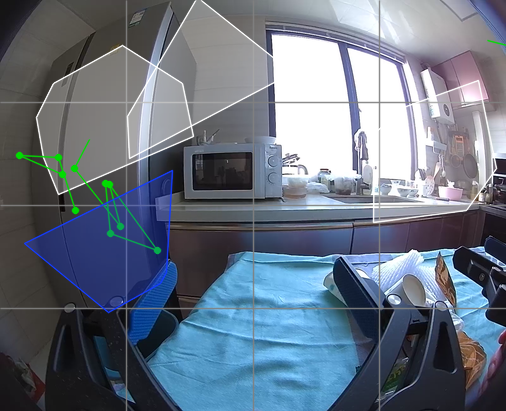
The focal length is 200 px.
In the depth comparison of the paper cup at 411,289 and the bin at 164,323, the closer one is the paper cup.
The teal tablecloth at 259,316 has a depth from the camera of 26.0 cm.
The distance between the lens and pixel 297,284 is 34.9 cm.
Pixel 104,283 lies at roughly 61.2 cm from the camera.
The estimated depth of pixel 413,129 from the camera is 130.6 cm.
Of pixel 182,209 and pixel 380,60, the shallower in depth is pixel 182,209.
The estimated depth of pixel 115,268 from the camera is 60.1 cm.
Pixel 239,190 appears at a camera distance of 86.0 cm.
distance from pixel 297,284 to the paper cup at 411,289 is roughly 22.1 cm
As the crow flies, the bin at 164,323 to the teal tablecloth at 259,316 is 20.9 cm.
